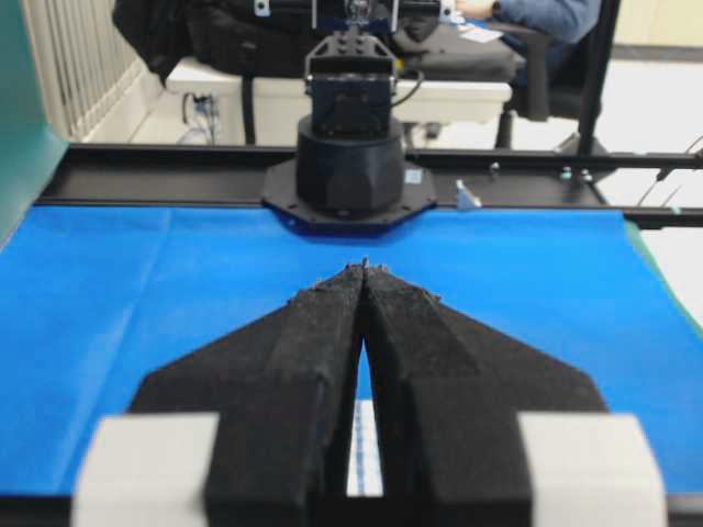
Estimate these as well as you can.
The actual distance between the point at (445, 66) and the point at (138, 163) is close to 771 mm.
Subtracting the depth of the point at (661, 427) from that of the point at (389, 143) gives 233 mm.
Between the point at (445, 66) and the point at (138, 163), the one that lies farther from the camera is the point at (445, 66).
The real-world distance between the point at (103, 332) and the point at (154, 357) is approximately 62 mm.
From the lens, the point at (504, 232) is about 771 mm away.
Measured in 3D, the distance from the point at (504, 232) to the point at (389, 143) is 161 mm.
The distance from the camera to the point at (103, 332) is 622 mm.
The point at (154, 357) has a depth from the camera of 595 mm.
